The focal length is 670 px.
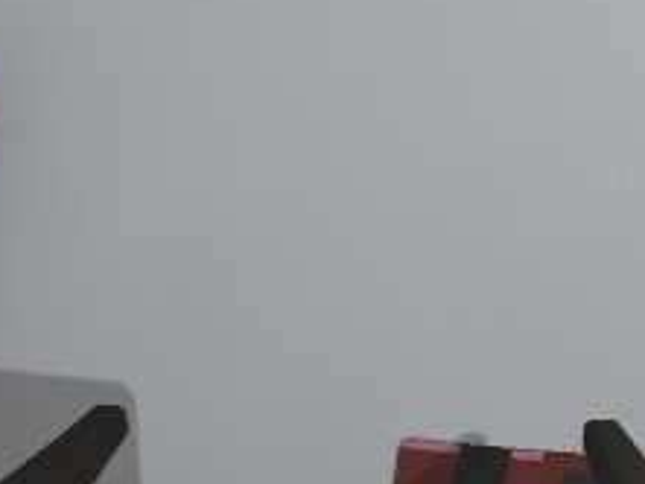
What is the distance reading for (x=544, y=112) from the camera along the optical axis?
0.139 metres

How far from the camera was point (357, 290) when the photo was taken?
156mm

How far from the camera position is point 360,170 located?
0.149 metres

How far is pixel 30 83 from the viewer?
156 millimetres

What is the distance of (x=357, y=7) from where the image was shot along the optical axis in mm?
140

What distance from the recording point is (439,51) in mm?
139

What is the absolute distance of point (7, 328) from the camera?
175mm

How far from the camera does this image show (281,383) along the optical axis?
0.165 metres
